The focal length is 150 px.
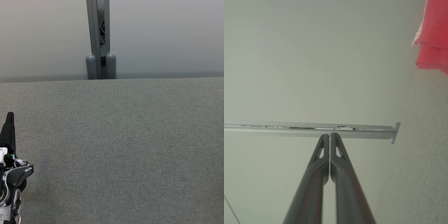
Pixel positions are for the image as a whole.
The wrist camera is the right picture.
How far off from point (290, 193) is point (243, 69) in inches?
28.35

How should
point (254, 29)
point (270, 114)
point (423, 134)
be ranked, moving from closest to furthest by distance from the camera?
point (423, 134), point (254, 29), point (270, 114)

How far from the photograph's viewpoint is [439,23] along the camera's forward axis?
0.181m

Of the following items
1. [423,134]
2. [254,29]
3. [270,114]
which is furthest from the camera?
[270,114]

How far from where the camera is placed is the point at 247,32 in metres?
0.546

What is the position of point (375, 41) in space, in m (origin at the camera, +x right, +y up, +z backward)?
(0.136, 0.246, -0.563)

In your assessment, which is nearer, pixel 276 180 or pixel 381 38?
pixel 381 38

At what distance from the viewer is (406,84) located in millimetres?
631

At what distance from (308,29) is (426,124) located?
48.3 cm

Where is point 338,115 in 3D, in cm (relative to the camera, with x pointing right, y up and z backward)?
(1.2, -1.5, -69.2)

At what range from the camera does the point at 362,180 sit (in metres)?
0.856

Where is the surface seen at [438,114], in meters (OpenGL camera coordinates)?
(0.155, -0.005, -0.239)

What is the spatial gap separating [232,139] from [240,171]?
0.217m

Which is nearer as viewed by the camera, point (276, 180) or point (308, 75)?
point (308, 75)

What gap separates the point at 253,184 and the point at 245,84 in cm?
59.1

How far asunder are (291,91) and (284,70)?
0.286 ft

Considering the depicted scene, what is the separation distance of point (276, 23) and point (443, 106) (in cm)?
56.1

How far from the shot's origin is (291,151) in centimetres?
74.8

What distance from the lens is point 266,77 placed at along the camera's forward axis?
615 millimetres

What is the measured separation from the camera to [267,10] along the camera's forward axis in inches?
20.54

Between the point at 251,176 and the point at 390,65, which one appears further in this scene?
the point at 251,176

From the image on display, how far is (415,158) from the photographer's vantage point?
12.15 inches

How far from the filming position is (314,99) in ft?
2.160
